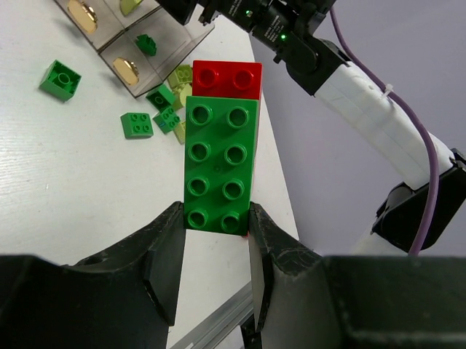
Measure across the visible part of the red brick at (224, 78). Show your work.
Physical span ≈ 3.1 cm
Edge pixels: (193, 76), (260, 81)
Span in pixels = √((260 − 193)² + (81 − 76)²) = 67 px
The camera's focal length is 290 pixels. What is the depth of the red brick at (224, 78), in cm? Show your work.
Depth = focal length × physical span ÷ span in pixels = 290 × 3.1 ÷ 67 = 13.4 cm
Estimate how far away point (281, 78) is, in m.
0.80
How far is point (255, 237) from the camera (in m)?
0.11
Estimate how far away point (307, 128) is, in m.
0.78
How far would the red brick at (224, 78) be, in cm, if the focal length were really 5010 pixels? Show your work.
Depth = focal length × physical span ÷ span in pixels = 5010 × 3.1 ÷ 67 = 231.8 cm
